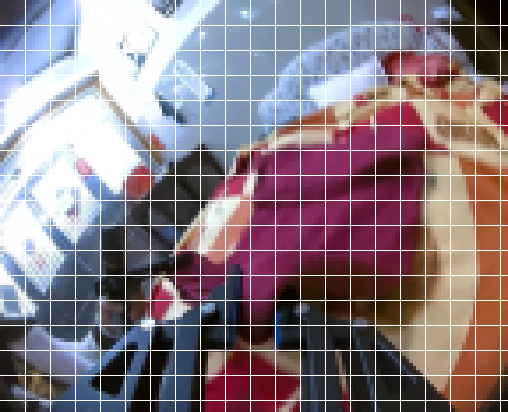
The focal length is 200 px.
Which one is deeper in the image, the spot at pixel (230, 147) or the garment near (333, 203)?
spot at pixel (230, 147)
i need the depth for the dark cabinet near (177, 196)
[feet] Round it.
8
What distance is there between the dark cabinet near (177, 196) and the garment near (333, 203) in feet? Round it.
8
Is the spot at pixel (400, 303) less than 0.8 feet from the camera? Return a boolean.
True
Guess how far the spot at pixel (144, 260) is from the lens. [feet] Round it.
7
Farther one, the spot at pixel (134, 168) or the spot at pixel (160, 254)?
spot at pixel (160, 254)
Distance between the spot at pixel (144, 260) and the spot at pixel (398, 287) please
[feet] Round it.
9
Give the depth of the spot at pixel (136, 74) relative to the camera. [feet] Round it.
5
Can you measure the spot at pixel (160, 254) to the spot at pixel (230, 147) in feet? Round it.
6
